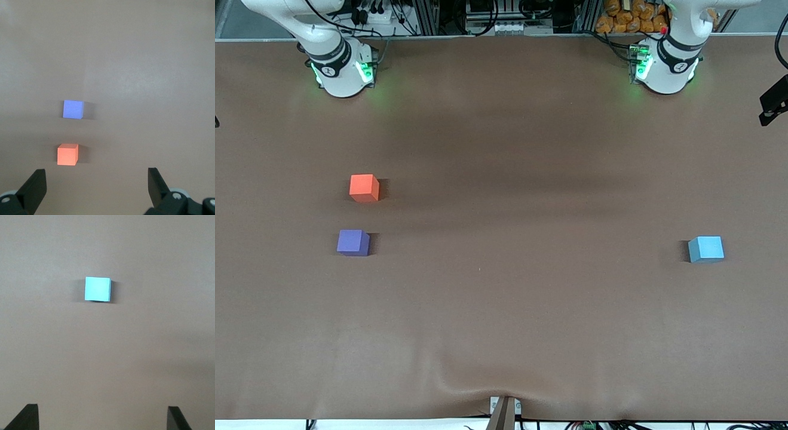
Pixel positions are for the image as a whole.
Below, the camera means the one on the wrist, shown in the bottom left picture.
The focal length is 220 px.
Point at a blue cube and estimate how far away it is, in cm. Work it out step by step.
Pixel: (99, 290)
Edge pixels: (84, 288), (111, 290)
Apparent size = sqrt((111 - 84)**2 + (290 - 288)**2) = 27 px
True size ~ 6.6 cm
Depth = focal length * true size / apparent size = 220 * 6.6 / 27 = 53.8 cm
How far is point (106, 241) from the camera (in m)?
0.586
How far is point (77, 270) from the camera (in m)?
0.600
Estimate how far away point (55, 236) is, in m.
0.588
